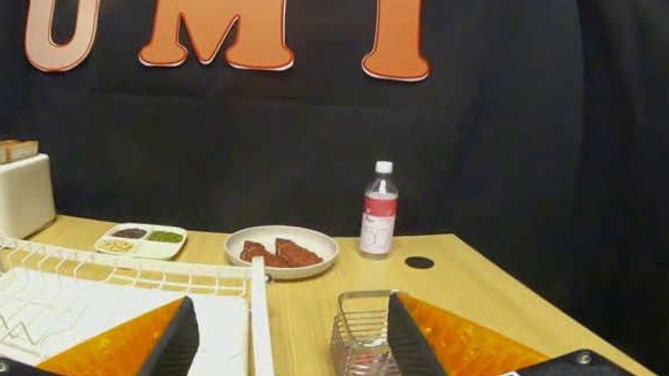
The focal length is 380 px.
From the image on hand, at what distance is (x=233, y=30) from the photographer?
0.71 m

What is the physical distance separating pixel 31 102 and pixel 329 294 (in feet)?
2.86

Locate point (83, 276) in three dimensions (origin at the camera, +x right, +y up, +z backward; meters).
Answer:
(-0.359, -0.162, -0.451)

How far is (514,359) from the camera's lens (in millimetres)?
96

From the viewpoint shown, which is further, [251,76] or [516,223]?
[516,223]

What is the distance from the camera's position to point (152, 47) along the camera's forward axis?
0.70 metres

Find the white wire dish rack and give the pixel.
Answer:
[61, 294]

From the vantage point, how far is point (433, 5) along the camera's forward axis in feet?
2.41

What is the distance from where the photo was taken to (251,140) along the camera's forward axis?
0.77 metres

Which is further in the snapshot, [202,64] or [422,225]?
[422,225]

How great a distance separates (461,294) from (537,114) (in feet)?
1.79

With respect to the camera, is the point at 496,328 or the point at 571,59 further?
the point at 571,59

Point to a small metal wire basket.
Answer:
(362, 346)

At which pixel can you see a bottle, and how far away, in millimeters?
(379, 210), 631 millimeters

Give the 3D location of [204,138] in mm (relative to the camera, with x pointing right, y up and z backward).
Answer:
(-276, 118, -757)

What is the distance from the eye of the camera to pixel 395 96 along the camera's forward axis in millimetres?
769

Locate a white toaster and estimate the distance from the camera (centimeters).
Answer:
[6, 193], 46.0 centimeters

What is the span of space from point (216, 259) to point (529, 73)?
821mm

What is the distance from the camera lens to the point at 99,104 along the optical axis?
720 millimetres

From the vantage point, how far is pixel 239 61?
0.73 meters

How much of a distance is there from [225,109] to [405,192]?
0.44m
